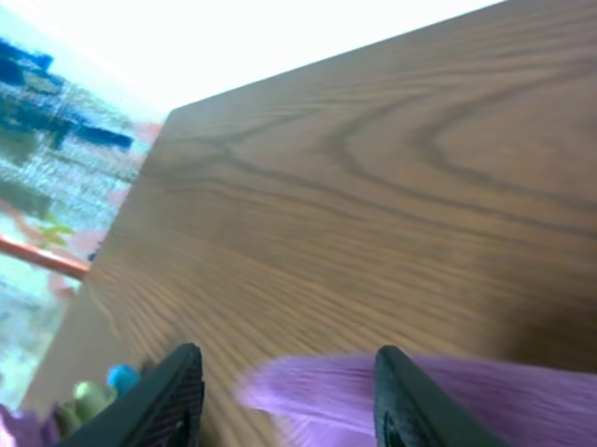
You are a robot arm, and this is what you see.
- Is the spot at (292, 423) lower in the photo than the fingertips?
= yes
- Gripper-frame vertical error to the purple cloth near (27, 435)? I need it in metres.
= down by 0.189
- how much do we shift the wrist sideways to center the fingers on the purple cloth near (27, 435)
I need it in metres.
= left by 0.188
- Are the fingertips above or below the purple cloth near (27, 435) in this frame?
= above
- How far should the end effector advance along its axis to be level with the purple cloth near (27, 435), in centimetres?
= 13.1
